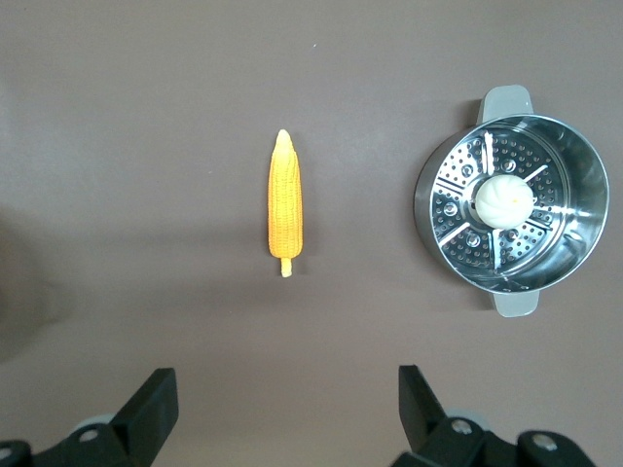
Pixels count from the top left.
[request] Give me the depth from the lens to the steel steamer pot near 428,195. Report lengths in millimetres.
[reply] The depth is 507 millimetres.
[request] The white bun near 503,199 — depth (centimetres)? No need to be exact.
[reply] The camera is 52 centimetres from the white bun near 503,199.
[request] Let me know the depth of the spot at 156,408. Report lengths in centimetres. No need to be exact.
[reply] Maybe 13 centimetres.
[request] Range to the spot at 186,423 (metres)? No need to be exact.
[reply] That's 0.62 metres.
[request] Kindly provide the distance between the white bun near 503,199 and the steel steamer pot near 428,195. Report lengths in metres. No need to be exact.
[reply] Best guess: 0.11 metres.
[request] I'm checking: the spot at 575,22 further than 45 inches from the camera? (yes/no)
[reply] no
